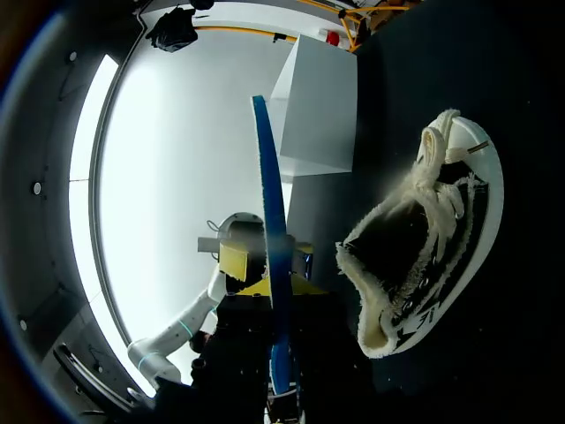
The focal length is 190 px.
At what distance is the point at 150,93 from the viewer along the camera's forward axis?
1.14 metres

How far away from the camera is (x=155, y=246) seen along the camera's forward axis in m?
1.40

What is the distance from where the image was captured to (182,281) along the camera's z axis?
150.5 centimetres

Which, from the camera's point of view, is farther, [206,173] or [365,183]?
[206,173]

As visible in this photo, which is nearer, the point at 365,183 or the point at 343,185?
the point at 365,183

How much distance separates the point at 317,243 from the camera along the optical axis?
1.456ft

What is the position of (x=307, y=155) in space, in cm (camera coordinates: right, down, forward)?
(4.0, -9.2, 30.2)

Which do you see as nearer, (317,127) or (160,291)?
(317,127)

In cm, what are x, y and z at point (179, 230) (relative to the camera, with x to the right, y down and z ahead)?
(-91.6, 18.2, 145.6)

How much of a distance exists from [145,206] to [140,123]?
0.77m

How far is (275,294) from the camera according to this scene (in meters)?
0.08

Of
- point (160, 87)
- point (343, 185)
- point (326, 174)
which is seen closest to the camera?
point (343, 185)

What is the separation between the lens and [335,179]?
1.278ft

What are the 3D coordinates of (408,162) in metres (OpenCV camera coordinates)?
(0.160, -0.061, 0.196)

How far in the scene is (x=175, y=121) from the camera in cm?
128.2

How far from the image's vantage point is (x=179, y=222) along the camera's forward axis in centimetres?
144.5

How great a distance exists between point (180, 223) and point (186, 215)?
10.1 cm

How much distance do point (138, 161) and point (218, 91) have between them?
949 mm

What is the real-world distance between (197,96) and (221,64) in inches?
15.68

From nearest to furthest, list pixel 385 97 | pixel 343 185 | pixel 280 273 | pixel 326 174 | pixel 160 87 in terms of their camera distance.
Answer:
pixel 280 273 → pixel 385 97 → pixel 343 185 → pixel 326 174 → pixel 160 87

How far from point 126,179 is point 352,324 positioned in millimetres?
1908

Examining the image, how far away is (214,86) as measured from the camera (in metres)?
1.30

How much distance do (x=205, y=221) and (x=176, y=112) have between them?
101.0 cm
